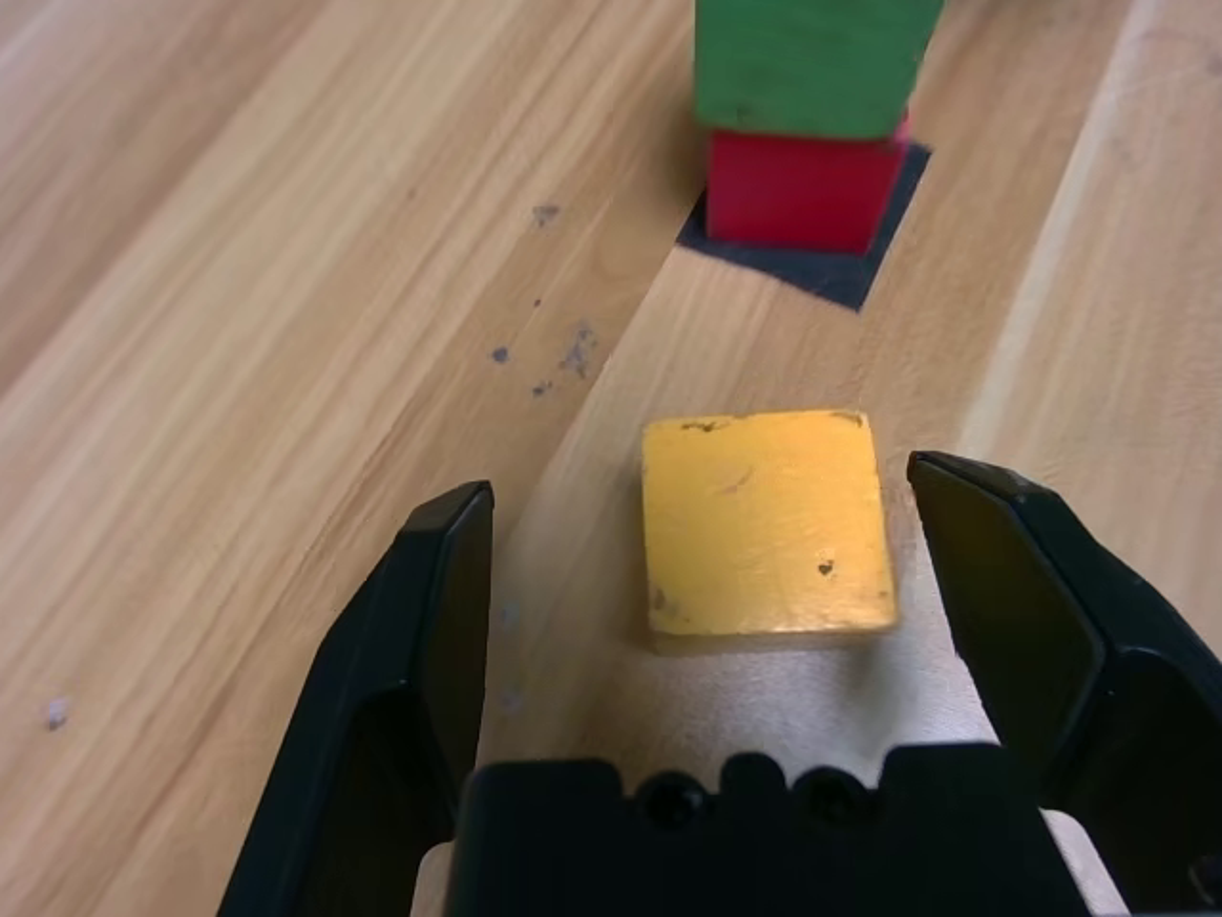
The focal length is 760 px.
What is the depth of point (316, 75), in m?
0.222
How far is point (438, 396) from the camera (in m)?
0.183
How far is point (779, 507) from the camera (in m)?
0.129
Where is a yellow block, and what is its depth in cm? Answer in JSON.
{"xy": [768, 522], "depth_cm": 12.9}
